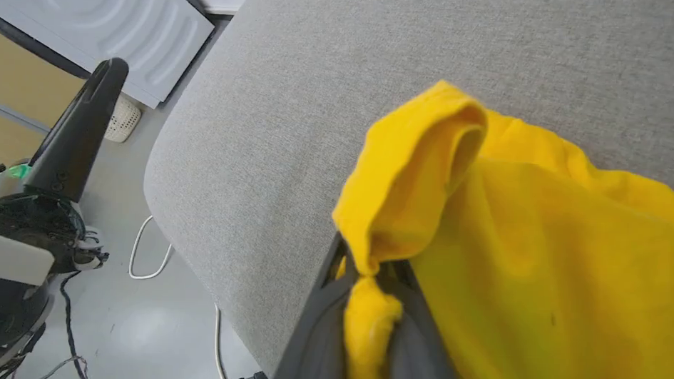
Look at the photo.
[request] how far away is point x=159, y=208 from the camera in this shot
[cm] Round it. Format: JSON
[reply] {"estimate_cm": 46}
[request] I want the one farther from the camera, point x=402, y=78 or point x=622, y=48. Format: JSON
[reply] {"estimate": "point x=402, y=78"}
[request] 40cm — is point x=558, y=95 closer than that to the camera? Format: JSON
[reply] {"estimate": true}
